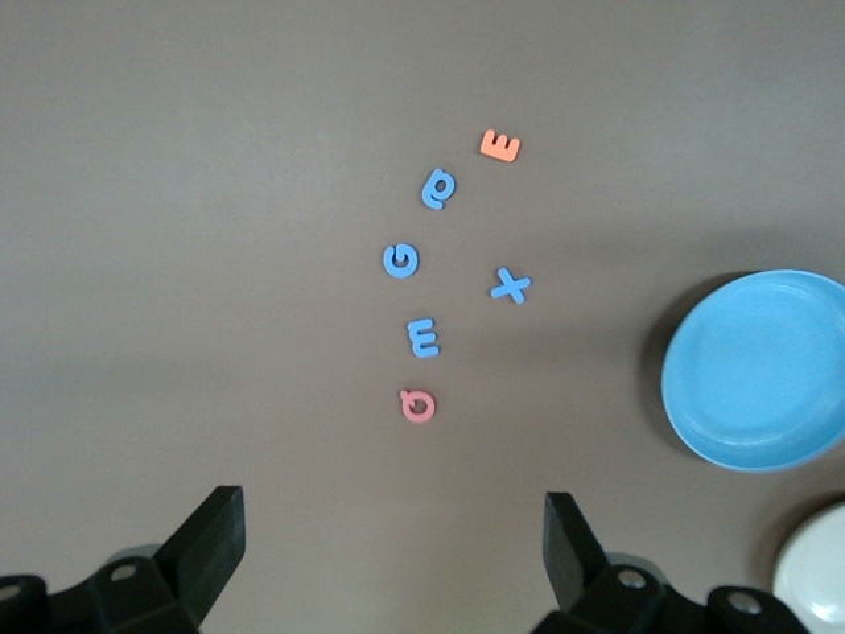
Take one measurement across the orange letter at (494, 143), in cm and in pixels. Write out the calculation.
Actual size ~ 3.2 cm
Edge pixels: (482, 140), (516, 151)
Size in pixels = sqrt((516 - 482)**2 + (151 - 140)**2) = 36 px
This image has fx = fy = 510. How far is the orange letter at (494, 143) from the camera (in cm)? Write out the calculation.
Depth = focal length * actual size / size in pixels = 510 * 3.2 / 36 = 45.3 cm
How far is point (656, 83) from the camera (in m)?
0.447
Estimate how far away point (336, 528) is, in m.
0.558
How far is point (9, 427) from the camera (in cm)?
54.1
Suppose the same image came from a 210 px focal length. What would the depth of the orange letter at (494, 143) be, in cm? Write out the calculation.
Depth = focal length * actual size / size in pixels = 210 * 3.2 / 36 = 18.7 cm
